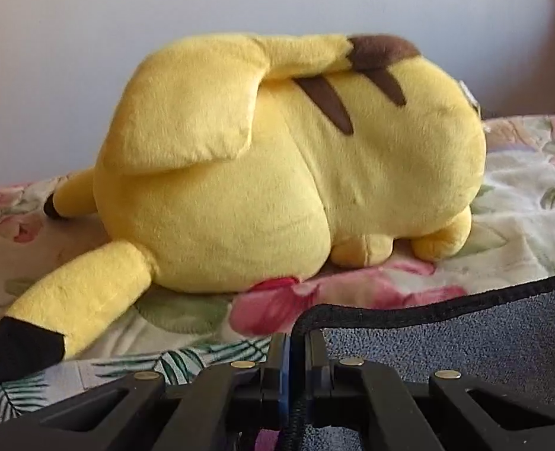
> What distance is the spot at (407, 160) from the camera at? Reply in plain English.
The photo places the spot at (407, 160) at a depth of 38.8 cm.
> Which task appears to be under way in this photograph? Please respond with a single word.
Grasping
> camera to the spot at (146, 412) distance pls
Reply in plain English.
The spot at (146, 412) has a depth from the camera of 8.0 cm.
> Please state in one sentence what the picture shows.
A yellow plush toy with brown stripes and black-tipped ears lies on floral bedding, with a dark gripper and a grey fabric item with black trim in the foreground.
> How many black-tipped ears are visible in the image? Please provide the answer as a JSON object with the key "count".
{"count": 2}
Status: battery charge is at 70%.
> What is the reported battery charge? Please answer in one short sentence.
The battery charge is 70%.
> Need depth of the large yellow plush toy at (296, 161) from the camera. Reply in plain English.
From the lens, the large yellow plush toy at (296, 161) is about 37.7 cm away.
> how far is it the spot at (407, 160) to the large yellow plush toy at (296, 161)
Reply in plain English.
The Euclidean distance from the spot at (407, 160) to the large yellow plush toy at (296, 161) measures 10.2 cm.
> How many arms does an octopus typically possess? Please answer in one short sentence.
An octopus typically possesses eight arms.
